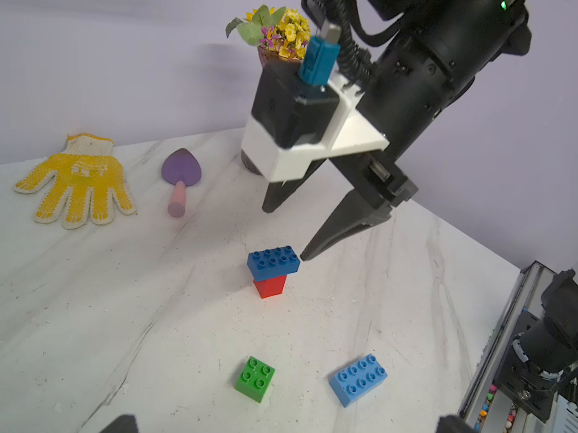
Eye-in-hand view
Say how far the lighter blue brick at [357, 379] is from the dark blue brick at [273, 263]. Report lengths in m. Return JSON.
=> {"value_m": 0.167}
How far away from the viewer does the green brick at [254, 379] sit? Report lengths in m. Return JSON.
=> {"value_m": 0.325}
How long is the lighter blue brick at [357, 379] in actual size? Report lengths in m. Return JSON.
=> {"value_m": 0.066}
